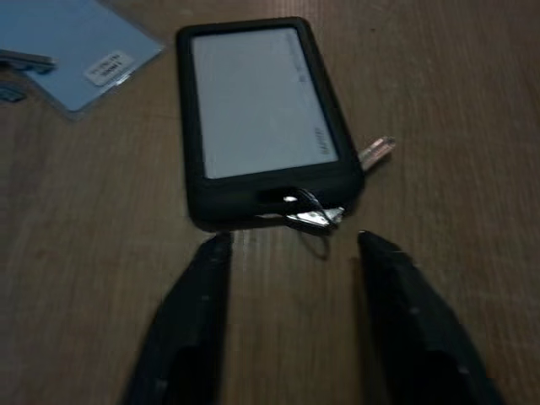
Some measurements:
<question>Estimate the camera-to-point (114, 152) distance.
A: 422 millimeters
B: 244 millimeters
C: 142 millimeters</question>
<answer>C</answer>
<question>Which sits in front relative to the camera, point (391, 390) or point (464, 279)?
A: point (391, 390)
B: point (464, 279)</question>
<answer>A</answer>
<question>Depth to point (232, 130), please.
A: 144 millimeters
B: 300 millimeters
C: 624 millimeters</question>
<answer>A</answer>
